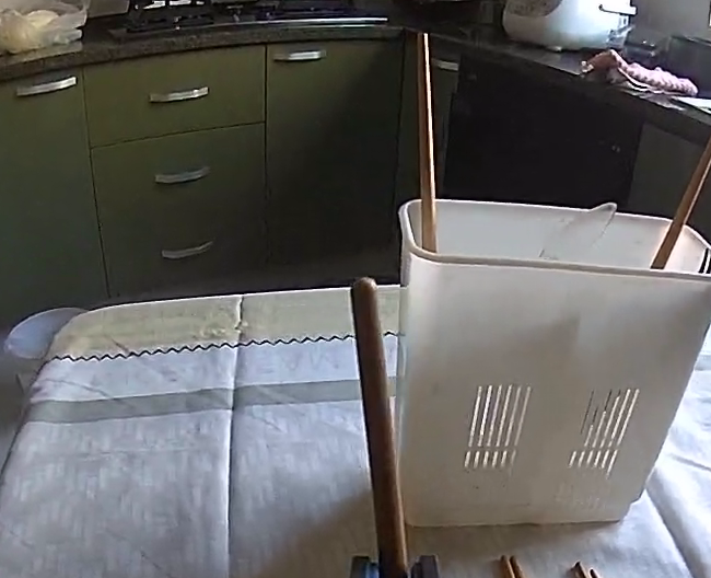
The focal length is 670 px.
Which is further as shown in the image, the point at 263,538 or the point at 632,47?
the point at 632,47

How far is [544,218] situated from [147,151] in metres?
1.545

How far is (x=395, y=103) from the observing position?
192.3 cm

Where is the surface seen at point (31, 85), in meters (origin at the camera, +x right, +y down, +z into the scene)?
(-0.786, -0.526, 1.469)

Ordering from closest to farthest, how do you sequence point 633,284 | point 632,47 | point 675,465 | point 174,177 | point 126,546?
point 633,284
point 126,546
point 675,465
point 632,47
point 174,177

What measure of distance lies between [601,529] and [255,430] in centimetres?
21.5

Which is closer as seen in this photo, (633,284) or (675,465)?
(633,284)

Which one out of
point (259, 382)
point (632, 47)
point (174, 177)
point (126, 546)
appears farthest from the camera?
point (174, 177)

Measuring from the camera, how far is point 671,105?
1079mm

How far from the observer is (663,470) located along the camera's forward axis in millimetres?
378

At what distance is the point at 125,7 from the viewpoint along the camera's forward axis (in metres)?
1.919

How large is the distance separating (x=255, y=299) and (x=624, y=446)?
1.094 ft

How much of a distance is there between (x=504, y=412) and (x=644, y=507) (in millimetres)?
131

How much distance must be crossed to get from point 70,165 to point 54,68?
0.261m

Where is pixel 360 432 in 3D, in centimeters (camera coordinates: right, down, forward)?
(0.3, 8.8, 40.8)

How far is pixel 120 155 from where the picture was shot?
1.660 m

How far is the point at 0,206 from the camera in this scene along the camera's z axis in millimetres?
1562

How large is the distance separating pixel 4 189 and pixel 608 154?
1.406 meters

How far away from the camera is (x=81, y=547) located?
0.318 metres

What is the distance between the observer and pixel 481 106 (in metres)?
1.565

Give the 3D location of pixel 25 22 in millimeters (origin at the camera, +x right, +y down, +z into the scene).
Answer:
(-882, -756, 1573)

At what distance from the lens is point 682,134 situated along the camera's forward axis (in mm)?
1052

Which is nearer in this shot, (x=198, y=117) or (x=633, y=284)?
(x=633, y=284)
